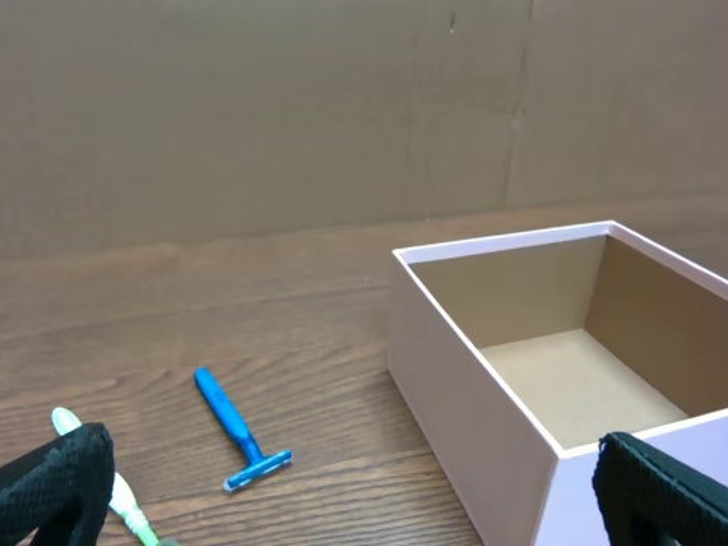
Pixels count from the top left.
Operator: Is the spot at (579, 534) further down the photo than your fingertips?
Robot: yes
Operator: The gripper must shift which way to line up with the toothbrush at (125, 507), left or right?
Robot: left
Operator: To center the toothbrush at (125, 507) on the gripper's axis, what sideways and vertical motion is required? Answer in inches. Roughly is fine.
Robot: 5 inches to the left / 6 inches down
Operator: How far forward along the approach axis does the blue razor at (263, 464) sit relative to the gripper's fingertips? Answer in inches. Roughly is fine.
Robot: 6 inches
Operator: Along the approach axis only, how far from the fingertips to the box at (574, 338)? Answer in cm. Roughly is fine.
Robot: 28 centimetres
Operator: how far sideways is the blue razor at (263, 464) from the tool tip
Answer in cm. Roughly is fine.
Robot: 6 centimetres to the left
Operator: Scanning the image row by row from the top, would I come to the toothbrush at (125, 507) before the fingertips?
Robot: no
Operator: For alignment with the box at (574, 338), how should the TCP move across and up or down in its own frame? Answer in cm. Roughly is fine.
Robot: 18 centimetres to the right / 16 centimetres down
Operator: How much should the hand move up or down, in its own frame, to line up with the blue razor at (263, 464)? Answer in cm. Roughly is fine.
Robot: 16 centimetres down
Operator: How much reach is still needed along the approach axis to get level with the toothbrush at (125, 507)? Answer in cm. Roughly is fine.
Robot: 11 centimetres
